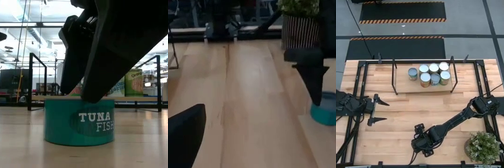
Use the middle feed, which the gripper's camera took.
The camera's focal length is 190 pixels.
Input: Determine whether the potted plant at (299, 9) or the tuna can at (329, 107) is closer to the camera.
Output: tuna can
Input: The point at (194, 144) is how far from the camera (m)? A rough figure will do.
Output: 0.09
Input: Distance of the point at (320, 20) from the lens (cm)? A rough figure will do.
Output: 30
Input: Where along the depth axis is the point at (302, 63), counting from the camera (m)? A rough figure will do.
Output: 0.27
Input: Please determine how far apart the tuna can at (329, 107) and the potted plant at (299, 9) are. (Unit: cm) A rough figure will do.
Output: 31
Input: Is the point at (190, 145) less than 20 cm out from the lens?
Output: yes
